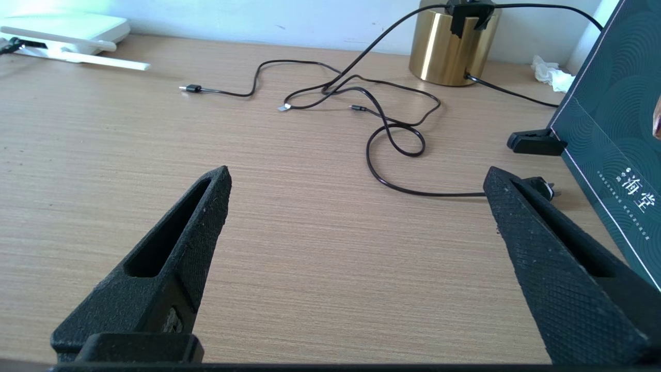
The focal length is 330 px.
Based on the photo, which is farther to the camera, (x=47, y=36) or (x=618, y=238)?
(x=47, y=36)

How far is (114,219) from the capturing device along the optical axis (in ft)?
1.01

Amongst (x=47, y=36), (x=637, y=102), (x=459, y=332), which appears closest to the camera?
(x=459, y=332)

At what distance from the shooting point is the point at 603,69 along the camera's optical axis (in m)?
0.35

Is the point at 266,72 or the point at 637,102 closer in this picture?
the point at 637,102

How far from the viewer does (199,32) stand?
62.9 centimetres

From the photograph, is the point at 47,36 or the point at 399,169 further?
the point at 47,36

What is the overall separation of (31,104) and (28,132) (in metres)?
0.07

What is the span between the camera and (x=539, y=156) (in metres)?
0.41

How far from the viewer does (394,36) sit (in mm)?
602

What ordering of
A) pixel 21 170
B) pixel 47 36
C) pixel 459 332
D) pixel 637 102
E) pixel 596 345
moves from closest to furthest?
pixel 596 345, pixel 459 332, pixel 637 102, pixel 21 170, pixel 47 36

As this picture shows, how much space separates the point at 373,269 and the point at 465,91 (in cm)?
36.8

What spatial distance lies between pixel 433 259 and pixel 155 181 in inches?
11.32

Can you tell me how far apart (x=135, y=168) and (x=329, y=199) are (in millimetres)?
215

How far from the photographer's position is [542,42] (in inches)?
22.91

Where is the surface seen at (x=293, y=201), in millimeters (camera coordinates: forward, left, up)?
(334, 40, -12)

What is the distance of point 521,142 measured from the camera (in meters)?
0.40

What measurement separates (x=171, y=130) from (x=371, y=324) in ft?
1.10

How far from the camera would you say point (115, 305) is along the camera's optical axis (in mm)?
65

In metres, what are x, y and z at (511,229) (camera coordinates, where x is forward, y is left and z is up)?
(0.104, -0.056, -0.012)

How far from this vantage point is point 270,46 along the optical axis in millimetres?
621

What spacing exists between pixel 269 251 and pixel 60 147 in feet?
0.97

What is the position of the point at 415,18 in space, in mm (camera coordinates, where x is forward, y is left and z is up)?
(579, -143, 300)
